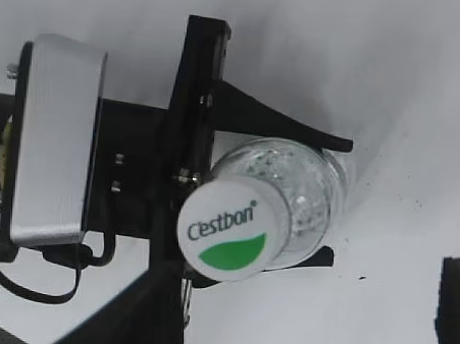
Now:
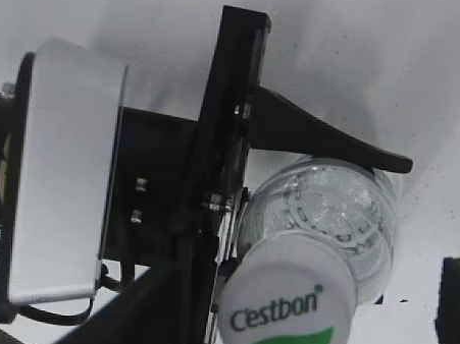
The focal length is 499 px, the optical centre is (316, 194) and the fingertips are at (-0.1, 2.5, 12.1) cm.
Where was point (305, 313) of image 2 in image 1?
[244, 223]
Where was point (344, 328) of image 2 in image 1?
[274, 236]
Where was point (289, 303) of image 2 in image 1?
[231, 216]
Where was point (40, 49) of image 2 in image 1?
[37, 39]
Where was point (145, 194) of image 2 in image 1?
[123, 168]
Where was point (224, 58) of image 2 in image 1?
[191, 58]
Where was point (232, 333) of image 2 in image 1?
[188, 242]
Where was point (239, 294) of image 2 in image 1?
[192, 211]
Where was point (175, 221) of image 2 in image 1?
[149, 189]
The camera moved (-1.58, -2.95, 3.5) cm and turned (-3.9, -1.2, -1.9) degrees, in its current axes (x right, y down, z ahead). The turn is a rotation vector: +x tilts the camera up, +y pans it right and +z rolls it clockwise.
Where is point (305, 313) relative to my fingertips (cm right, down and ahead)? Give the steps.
In image 1: (244, 223)
Lens distortion: small
Corrected for the turn = (244, 223) rotated by (3.9, 1.2, 1.9) degrees = (254, 187)
Disparity in y = 187 − 313 = -126 px
Pixels from centre = 187 − 194 = -7 px
Depth = (focal length × move down − pixels from centre × move ahead) ÷ disparity = (499 × (-2.95) − (-7) × 3.5) ÷ (-126) = (-1472.05 − (-24.5)) ÷ (-126) = -1447.55 ÷ (-126) = 11.5 cm
Right of the camera = (x − centre x) × depth ÷ focal length = (305 − 316) × 11.5 ÷ 499 = -0.3 cm
Down from the camera = (y − centre y) × depth ÷ focal length = (313 − 194) × 11.5 ÷ 499 = 2.7 cm
Offset = (right, down, depth) − fingertips = (-0.3, 2.7, 11.5) − (-0.1, 2.5, 12.1) = (-0.2, 0.2, -0.6) cm
Between the fingers? yes
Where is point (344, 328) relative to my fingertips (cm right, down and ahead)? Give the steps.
In image 1: (274, 236)
Lens distortion: small
Corrected for the turn = (274, 236) rotated by (3.9, 1.2, 1.9) degrees = (284, 201)
Disparity in y = 201 − 328 = -127 px
Pixels from centre = 201 − 194 = 7 px
Depth = (focal length × move down − pixels from centre × move ahead) ÷ disparity = (499 × (-2.95) − 7 × 3.5) ÷ (-127) = (-1472.05 − 24.5) ÷ (-127) = -1496.55 ÷ (-127) = 11.8 cm
Right of the camera = (x − centre x) × depth ÷ focal length = (344 − 316) × 11.8 ÷ 499 = 0.7 cm
Down from the camera = (y − centre y) × depth ÷ focal length = (328 − 194) × 11.8 ÷ 499 = 3.2 cm
Offset = (right, down, depth) − fingertips = (0.7, 3.2, 11.8) − (-0.1, 2.5, 12.1) = (0.8, 0.7, -0.3) cm
Between the fingers? yes
